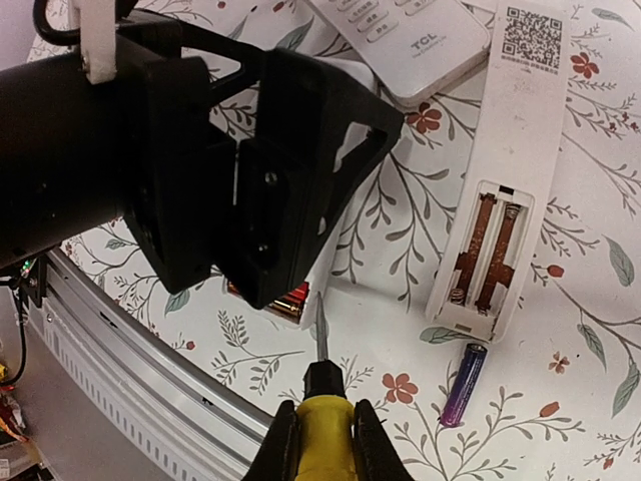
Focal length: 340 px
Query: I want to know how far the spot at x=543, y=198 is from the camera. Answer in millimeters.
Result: Estimated at 112 mm.
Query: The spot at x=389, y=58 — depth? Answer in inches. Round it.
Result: Maybe 5 in.
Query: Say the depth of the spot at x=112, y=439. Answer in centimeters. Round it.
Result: 27 cm from the camera.
